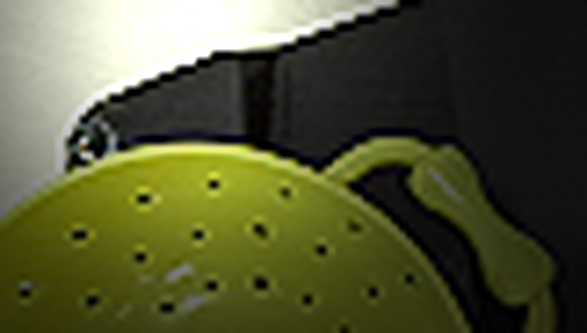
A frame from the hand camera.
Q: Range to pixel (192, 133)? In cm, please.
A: 60.6
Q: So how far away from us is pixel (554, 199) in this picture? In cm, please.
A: 39.8
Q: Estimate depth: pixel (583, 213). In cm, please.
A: 38.7
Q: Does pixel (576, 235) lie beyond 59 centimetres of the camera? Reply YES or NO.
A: NO.
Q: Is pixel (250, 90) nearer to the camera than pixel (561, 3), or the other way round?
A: pixel (561, 3)
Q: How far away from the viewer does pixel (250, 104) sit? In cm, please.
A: 59.3
